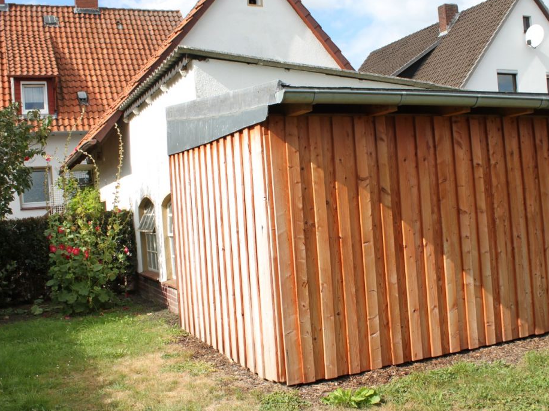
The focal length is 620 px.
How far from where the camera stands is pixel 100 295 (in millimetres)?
10515

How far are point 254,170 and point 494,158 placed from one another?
2748 millimetres

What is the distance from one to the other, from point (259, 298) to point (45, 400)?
6.87 ft

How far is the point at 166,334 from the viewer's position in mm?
8396

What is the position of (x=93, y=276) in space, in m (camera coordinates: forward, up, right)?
(10.64, -1.21, -3.06)

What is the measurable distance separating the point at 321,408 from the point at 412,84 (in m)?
7.10

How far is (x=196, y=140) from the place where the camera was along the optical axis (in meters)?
7.25

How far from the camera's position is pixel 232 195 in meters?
6.33

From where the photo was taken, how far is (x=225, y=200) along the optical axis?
21.5 feet

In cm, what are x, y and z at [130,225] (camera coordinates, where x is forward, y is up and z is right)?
(1232, -40, -283)

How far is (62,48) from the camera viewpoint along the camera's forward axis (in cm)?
2162

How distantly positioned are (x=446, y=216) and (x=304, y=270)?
1749 millimetres

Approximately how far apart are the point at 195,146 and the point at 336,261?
2504 millimetres

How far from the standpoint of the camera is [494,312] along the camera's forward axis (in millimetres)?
6512

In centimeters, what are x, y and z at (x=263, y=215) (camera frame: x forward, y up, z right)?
(562, -9, -10)

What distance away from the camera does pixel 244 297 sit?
6218mm

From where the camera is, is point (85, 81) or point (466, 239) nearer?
point (466, 239)

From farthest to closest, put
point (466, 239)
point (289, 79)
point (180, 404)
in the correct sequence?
point (289, 79) > point (466, 239) > point (180, 404)

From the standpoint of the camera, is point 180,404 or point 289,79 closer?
point 180,404

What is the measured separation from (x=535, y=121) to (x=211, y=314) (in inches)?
171

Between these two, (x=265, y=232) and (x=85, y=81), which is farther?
(x=85, y=81)

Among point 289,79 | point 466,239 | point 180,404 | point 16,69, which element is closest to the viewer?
point 180,404

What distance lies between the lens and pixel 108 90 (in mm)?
20413
